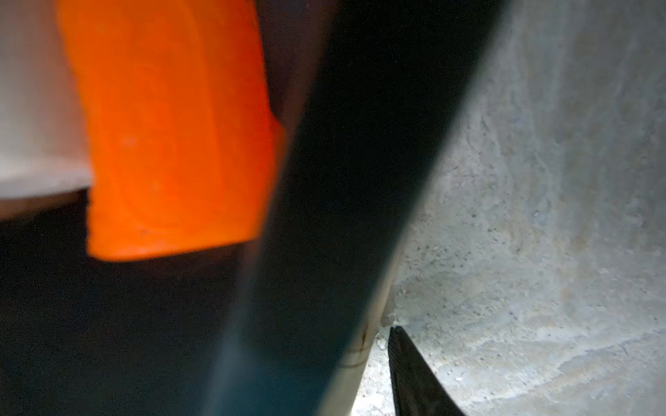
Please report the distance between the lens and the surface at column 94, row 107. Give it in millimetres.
Estimated at 51 millimetres.
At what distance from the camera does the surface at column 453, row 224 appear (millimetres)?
The surface at column 453, row 224 sits about 89 millimetres away.
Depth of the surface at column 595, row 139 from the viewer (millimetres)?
I'd say 82 millimetres.
